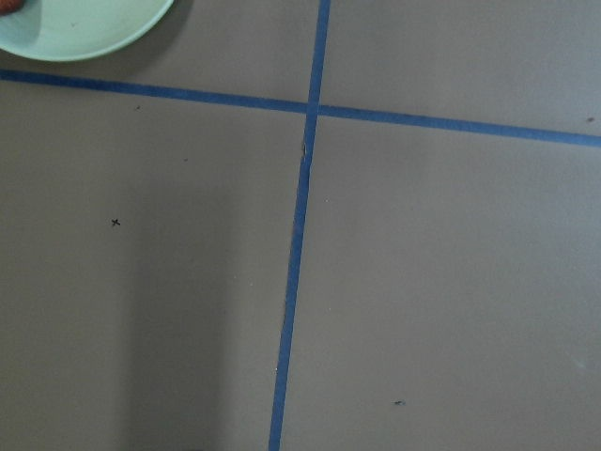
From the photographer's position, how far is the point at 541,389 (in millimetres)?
398

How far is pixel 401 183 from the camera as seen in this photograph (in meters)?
0.399

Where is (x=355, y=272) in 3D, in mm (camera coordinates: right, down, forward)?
(49, 44, 396)

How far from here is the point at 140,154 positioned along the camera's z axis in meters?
0.395

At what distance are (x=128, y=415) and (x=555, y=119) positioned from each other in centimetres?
47.6

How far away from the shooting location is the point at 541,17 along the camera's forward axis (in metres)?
0.406

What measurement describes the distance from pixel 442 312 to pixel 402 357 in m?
0.055

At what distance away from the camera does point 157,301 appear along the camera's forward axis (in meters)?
0.392

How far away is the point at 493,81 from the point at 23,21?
42.7 centimetres

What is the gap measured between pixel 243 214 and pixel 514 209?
249 millimetres

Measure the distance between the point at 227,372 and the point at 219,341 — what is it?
0.095 feet

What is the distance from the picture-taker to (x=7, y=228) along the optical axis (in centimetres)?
39.1

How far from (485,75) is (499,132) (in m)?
0.054

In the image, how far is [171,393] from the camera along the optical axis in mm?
390

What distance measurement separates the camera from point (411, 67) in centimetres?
40.2

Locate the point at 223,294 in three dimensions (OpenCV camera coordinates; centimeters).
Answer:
(-7.0, 6.4, 39.3)

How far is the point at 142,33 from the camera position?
1.200 feet

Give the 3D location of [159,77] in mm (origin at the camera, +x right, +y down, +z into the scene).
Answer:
(-130, -134, 396)
